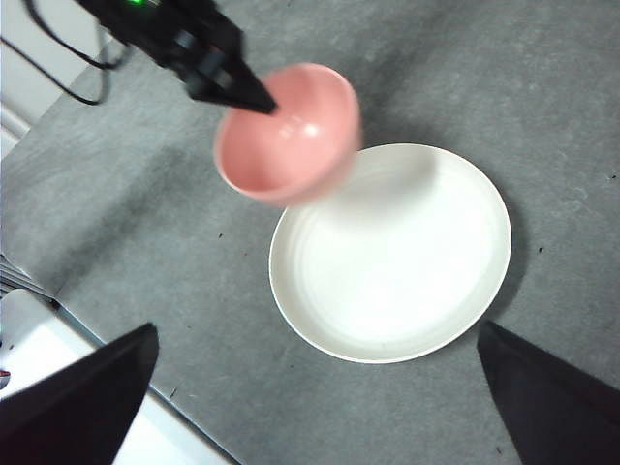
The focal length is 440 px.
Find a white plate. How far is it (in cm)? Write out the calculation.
Location: (386, 266)
Opposite edges: (297, 331), (489, 181)
Size in the image = √((489 - 297)² + (331 - 181)²) = 244 px
Real size ≈ 19.7 cm
Depth = focal length × real size / size in the image = 440 × 19.7 / 244 = 35.5 cm
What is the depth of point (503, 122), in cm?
40.3
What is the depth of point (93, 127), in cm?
65.5
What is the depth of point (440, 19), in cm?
49.8
